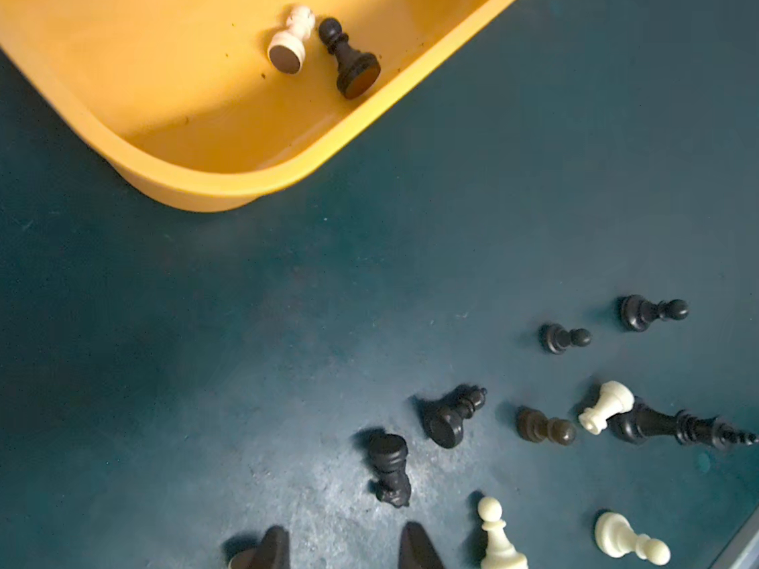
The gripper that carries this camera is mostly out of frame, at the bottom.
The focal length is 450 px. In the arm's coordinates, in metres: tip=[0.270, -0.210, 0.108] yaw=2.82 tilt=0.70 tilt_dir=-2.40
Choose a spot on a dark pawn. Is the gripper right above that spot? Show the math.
Dark pawn: pixel (637, 311)
Where the gripper would land: (255, 468)
Gap right in the picture ≈ 0.220 m
Gap up in the picture ≈ 0.068 m
Picture right, in the arm's axes = (cos(yaw), sin(yaw)) = (cos(2.82), sin(2.82)) = (-0.949, 0.316)
Picture up, in the arm's axes = (-sin(yaw), cos(yaw)) = (-0.316, -0.949)
Move = gap right · picture right + gap up · picture up = 0.220 · (-0.949, 0.316) + 0.068 · (-0.316, -0.949) = (-0.230, 0.005) m
Target = tip + move = (0.270, -0.210) + (-0.230, 0.005) = (0.040, -0.205) m
Length of the move = √((-0.230)² + 0.005²) = 0.230 m
Lined up (within 0.02 m)? 0.230 ≥ 0.02, so no
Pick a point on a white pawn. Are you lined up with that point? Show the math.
White pawn: pixel (503, 562)
Where the gripper would land: (255, 468)
Gap right in the picture ≈ 0.112 m
Gap up in the picture ≈ -0.044 m
Picture right, in the arm's axes = (cos(yaw), sin(yaw)) = (cos(2.82), sin(2.82)) = (-0.949, 0.316)
Picture up, in the arm's axes = (-sin(yaw), cos(yaw)) = (-0.316, -0.949)
Move = gap right · picture right + gap up · picture up = 0.112 · (-0.949, 0.316) + (-0.044) · (-0.316, -0.949) = (-0.092, 0.077) m
Target = tip + move = (0.270, -0.210) + (-0.092, 0.077) = (0.178, -0.133) m
Length of the move = √((-0.092)² + 0.077²) = 0.120 m
Lined up (within 0.02 m)? 0.120 ≥ 0.02, so no
